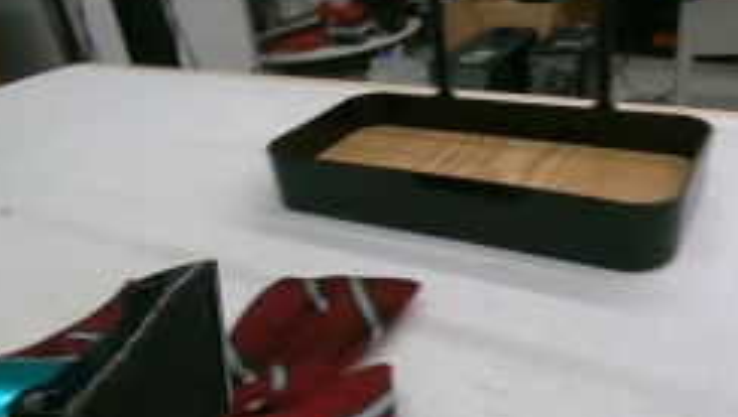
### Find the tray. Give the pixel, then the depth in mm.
column 494, row 185, 264mm

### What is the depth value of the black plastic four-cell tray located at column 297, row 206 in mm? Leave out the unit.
Not in this picture

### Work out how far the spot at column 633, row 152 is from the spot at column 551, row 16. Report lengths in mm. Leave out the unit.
2206

